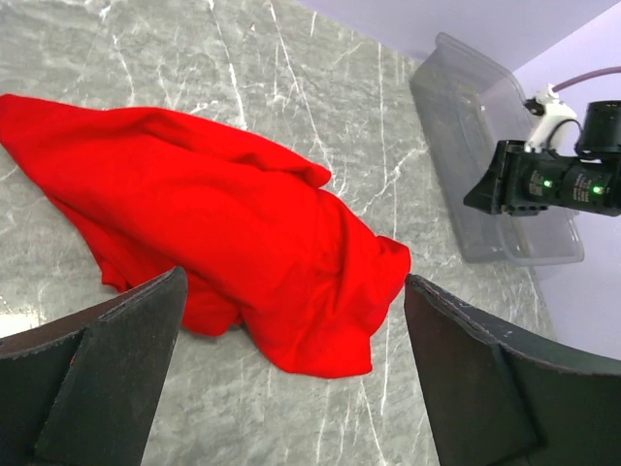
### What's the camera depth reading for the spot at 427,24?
0.684 m

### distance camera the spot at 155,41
0.413 m

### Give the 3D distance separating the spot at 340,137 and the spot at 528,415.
0.508 m

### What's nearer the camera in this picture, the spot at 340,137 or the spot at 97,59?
the spot at 97,59

